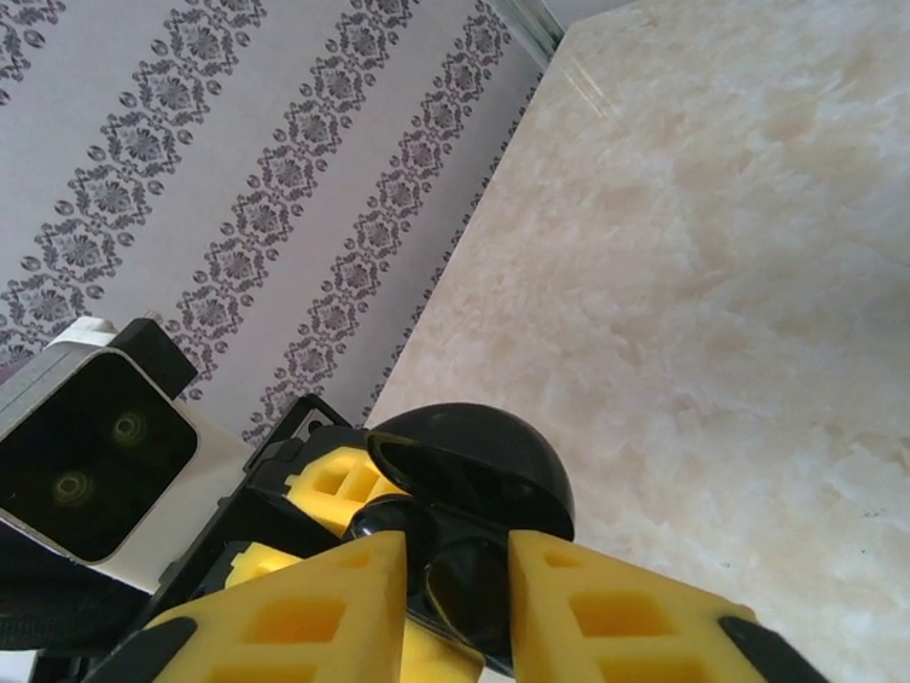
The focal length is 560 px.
The along-axis distance from the fingertips to the open lid seen at 478,458 works out to 1.1 cm.
In the end effector frame, the vertical misalignment between the approach axis and the open lid seen at 478,458 is 1.2 cm up.
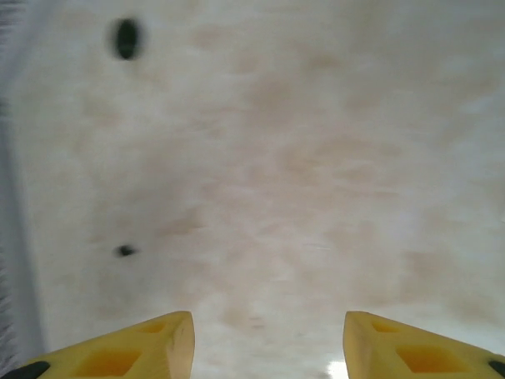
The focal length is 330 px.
The along-axis distance from the fingertips to the black earbud seen at 126,249 works out to 30.4 cm.
In the end effector frame, the vertical misalignment between the approach axis and the puck seen at 124,39 is 8.1 cm up.
